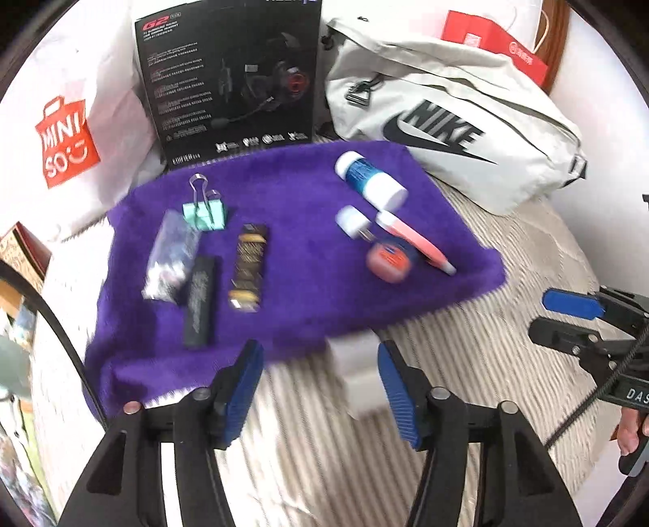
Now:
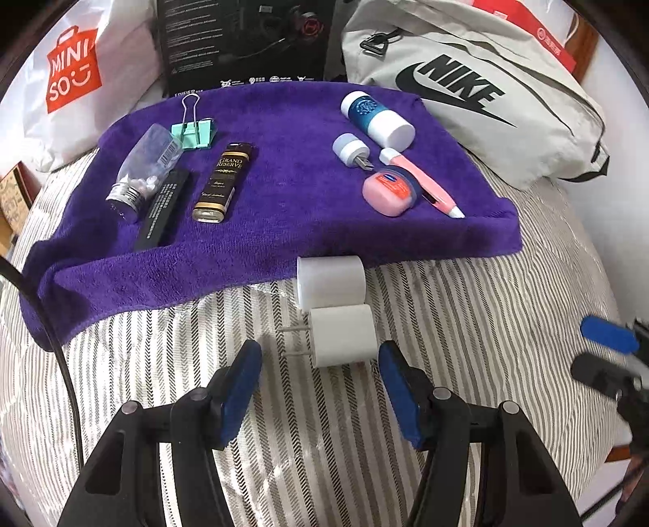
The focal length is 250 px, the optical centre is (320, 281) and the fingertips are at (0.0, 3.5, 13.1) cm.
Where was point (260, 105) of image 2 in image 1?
[261, 173]
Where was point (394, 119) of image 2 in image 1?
[387, 184]
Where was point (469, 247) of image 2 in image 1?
[460, 296]
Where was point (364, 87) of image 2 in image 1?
[354, 144]
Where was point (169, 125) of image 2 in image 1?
[181, 206]
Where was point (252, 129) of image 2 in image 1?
[260, 203]
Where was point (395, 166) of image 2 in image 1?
[393, 235]
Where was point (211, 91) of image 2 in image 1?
[213, 162]
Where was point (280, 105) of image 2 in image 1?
[280, 172]
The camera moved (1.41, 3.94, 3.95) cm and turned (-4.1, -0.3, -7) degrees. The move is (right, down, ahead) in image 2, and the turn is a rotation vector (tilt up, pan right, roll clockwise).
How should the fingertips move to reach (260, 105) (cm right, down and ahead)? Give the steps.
In image 1: (261, 173)
Lens distortion: too large to triangulate
Depth by eye ≈ 20.6 cm
Right of the camera ≈ -6.3 cm
Down from the camera ≈ -18.3 cm
From the fingertips = (right, down, depth) - fingertips = (-6.3, -18.3, 20.6) - (0.0, 3.5, 13.1) = (-6.3, -21.8, 7.5) cm
Would closing now pinch that exact spot? no
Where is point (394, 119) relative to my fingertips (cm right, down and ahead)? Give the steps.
In image 1: (387, 184)
Lens distortion: too large to triangulate
Depth by eye ≈ 17.7 cm
Right of the camera ≈ 6.4 cm
Down from the camera ≈ -14.1 cm
From the fingertips = (right, down, depth) - fingertips = (6.4, -14.1, 17.7) - (0.0, 3.5, 13.1) = (6.4, -17.6, 4.6) cm
Would closing now pinch that exact spot? no
